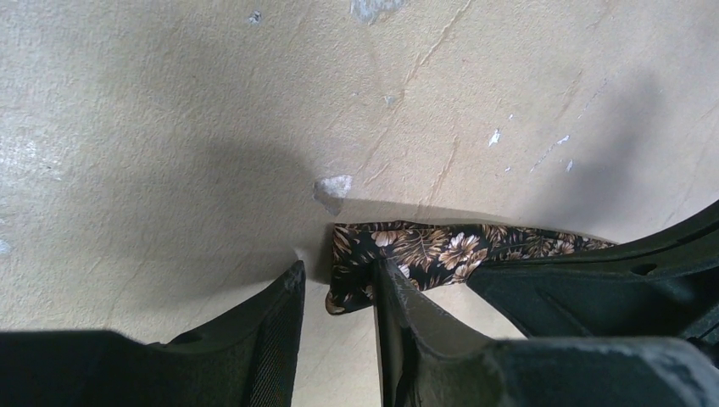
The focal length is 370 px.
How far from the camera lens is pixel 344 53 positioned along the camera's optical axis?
0.403ft

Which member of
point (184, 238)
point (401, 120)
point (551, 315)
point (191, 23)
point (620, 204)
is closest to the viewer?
point (191, 23)

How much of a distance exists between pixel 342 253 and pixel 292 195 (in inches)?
1.26

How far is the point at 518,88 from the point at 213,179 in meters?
0.138

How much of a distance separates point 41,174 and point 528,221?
22.1 cm

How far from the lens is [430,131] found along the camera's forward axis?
6.05 inches

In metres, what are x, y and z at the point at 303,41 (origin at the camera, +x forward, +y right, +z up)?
(0.115, -0.019, 0.053)

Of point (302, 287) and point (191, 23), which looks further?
point (302, 287)

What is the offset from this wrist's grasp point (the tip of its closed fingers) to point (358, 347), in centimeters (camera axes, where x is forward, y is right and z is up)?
(4.4, 0.4, -4.9)

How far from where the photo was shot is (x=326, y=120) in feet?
0.426

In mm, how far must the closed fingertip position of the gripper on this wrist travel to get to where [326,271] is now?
15

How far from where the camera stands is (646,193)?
10.91 inches

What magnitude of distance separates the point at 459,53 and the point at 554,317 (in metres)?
0.132

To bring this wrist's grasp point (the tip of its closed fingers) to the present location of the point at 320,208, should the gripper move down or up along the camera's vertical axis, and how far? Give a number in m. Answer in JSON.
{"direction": "up", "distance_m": 0.025}

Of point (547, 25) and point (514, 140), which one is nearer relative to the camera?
point (547, 25)

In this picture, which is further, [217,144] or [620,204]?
[620,204]

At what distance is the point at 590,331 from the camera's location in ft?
0.548

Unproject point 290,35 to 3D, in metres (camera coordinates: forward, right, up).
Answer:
(0.112, -0.023, 0.053)

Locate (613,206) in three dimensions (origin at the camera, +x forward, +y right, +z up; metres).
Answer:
(0.260, 0.179, 0.000)

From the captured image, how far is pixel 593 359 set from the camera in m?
0.033

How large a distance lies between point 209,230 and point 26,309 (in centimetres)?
5.7

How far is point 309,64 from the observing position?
0.389 ft

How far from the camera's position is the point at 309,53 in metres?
0.117

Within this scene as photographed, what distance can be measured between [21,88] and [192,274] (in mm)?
71

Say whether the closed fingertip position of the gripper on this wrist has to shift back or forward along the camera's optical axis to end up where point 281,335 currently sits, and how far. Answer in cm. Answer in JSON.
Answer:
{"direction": "back", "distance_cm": 4.8}

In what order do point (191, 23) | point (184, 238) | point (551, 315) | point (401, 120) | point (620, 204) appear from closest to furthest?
point (191, 23) → point (184, 238) → point (401, 120) → point (551, 315) → point (620, 204)

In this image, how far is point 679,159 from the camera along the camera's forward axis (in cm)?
28.0
